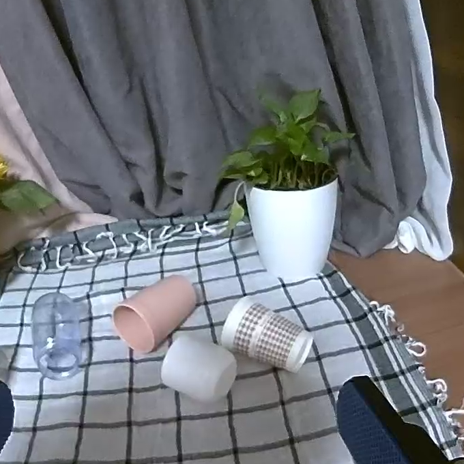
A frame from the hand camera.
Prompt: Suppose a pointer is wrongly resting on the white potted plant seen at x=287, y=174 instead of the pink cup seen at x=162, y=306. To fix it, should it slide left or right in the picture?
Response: Left

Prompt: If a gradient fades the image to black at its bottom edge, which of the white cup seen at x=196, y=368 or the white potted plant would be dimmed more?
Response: The white cup

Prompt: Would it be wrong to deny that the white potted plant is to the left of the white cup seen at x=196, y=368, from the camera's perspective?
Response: No

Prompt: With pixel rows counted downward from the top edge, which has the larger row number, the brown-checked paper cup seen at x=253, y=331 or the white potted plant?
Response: The brown-checked paper cup

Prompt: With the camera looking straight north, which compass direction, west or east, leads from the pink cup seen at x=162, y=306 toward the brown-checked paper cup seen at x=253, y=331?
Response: East

